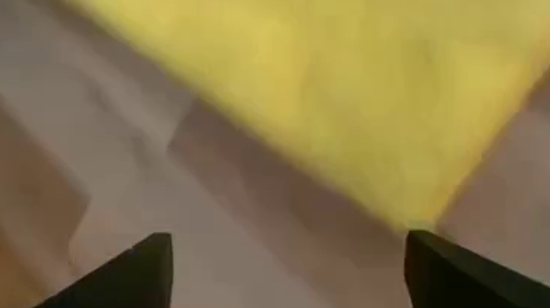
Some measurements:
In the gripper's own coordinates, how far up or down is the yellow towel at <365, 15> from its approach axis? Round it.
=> 0.05 meters up
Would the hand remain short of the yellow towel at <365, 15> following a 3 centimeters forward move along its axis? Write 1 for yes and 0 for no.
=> 1
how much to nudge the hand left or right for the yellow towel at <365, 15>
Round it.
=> 0.03 meters right
